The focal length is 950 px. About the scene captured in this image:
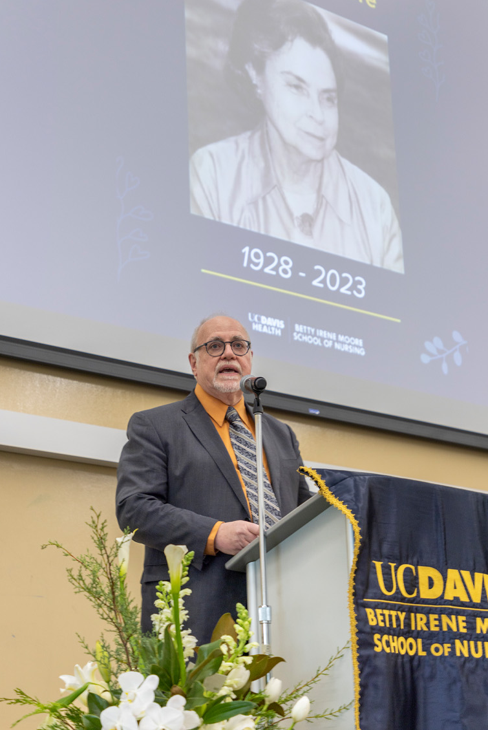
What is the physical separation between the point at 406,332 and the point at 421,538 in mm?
2043

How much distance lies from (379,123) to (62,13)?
146cm

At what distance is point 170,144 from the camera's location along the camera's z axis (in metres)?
3.40

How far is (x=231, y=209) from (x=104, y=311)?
2.23 ft

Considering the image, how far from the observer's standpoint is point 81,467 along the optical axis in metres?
3.09

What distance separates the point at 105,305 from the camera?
3.10 m

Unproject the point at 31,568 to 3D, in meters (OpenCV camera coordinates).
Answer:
(-0.65, 0.62, 2.90)

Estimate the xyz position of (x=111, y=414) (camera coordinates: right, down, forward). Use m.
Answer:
(-0.44, 0.16, 3.16)

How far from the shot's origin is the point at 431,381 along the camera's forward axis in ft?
12.5

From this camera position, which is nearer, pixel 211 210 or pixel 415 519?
pixel 415 519

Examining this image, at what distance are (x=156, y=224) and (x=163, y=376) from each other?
1.73 feet

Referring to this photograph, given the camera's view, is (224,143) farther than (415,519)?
Yes

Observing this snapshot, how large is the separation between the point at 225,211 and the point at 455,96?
157 cm

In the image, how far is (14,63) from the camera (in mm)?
3102

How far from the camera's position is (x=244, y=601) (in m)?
2.23

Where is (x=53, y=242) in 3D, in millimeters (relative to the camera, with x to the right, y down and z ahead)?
(-607, -389, 3040)

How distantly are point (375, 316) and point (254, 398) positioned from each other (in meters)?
1.74

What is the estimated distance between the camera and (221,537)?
2.10 meters

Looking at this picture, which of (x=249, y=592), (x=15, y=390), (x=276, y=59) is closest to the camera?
(x=249, y=592)

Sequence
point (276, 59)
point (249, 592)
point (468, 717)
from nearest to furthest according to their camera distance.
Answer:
1. point (468, 717)
2. point (249, 592)
3. point (276, 59)

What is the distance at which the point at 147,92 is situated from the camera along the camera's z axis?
11.1 feet

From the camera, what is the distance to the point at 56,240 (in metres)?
3.05

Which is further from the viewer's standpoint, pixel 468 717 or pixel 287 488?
pixel 287 488
